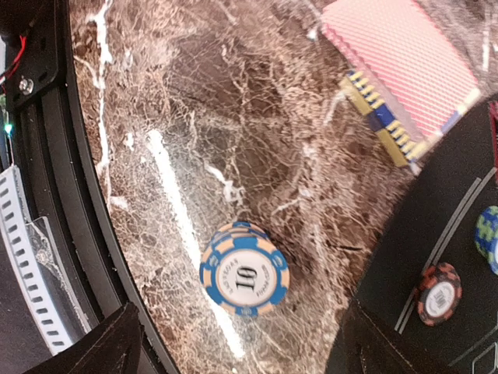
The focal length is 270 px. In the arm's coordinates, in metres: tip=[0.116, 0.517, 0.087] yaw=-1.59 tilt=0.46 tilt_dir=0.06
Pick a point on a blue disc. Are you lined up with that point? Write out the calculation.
Blue disc: at (244, 274)
Spot straight below the gripper: (245, 300)
Gap right in the picture ~ 0.001 m
Gap up in the picture ~ 0.013 m
Picture right, in the arm's axes = (cos(yaw), sin(yaw)) = (cos(-1.59), sin(-1.59)) = (-0.019, -1.000)
Picture up, in the arm's axes = (-sin(yaw), cos(yaw)) = (1.000, -0.019)
Move = gap right * picture right + gap up * picture up = 0.001 * (-0.019, -1.000) + 0.013 * (1.000, -0.019) = (0.013, -0.001) m
New position = tip + move = (0.116, 0.517) + (0.013, -0.001) = (0.129, 0.516) m
Distance to move = sqrt(0.013**2 + (-0.001)**2) = 0.013 m
Lined up (within 0.02 m)? 0.013 < 0.02, so yes
